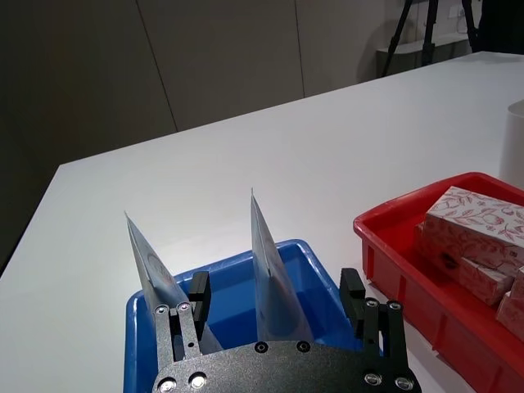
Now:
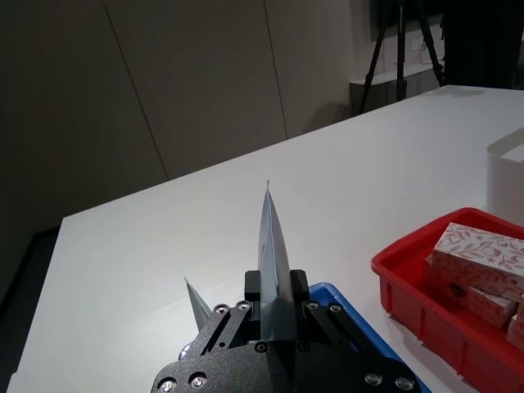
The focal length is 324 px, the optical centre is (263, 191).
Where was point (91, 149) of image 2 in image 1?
[105, 105]
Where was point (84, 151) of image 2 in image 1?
[99, 107]
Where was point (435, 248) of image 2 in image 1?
[429, 212]
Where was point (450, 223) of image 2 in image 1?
[451, 187]
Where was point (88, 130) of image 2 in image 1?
[103, 86]
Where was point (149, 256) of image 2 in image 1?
[134, 206]
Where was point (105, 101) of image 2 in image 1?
[120, 56]
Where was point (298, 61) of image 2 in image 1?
[323, 24]
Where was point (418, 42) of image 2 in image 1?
[457, 9]
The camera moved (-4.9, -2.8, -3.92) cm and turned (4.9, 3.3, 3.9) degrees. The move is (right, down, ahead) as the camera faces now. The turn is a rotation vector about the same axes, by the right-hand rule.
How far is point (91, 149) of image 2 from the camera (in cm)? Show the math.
Same point in image 1: (105, 105)
Lens distortion: small
Corrected for the turn = (105, 105) rotated by (-4.9, -3.3, -3.9) degrees = (80, 144)
Shift in x = 80 - 91 = -11 px
Pixels from centre = 80 - 263 = -183 px
Depth = (focal length * move right - pixels from centre * move ahead) / shift = (324 * (-4.9) - (-183) * (-3.92)) / (-11) = (-1587.6 - 717.36) / (-11) = -2304.96 / (-11) = 209.5 cm
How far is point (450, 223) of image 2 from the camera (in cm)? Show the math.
Same point in image 1: (451, 187)
Lens distortion: small
Corrected for the turn = (451, 187) rotated by (-4.9, -3.3, -3.9) degrees = (427, 203)
Shift in x = 427 - 450 = -23 px
Pixels from centre = 427 - 263 = 164 px
Depth = (focal length * move right - pixels from centre * move ahead) / shift = (324 * (-4.9) - 164 * (-3.92)) / (-23) = (-1587.6 - (-642.88)) / (-23) = -944.72 / (-23) = 41.1 cm
